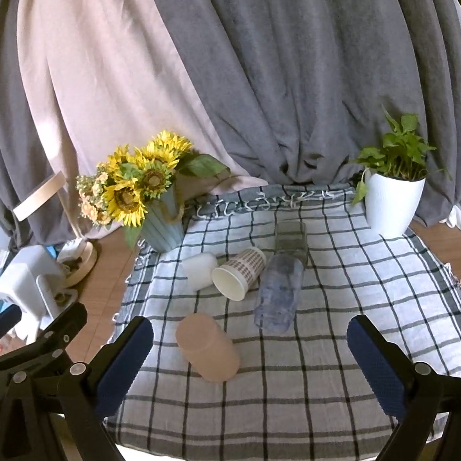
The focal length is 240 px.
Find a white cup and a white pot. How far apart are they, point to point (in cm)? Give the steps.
White cup: pixel (199, 267), depth: about 43.9 cm
White pot: pixel (392, 200), depth: about 41.4 cm
Offset in the image plane: about 40.3 cm
Depth offset = 43.9 - 41.4 = 2.5 cm
Total distance = sqrt(offset in the image plane^2 + depth offset^2) = sqrt(40.3^2 + 2.5^2) = 40.4 cm
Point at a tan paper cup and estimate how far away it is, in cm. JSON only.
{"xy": [206, 346], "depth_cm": 26.6}
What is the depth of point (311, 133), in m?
0.506
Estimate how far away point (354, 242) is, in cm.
49.3
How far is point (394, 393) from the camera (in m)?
0.060
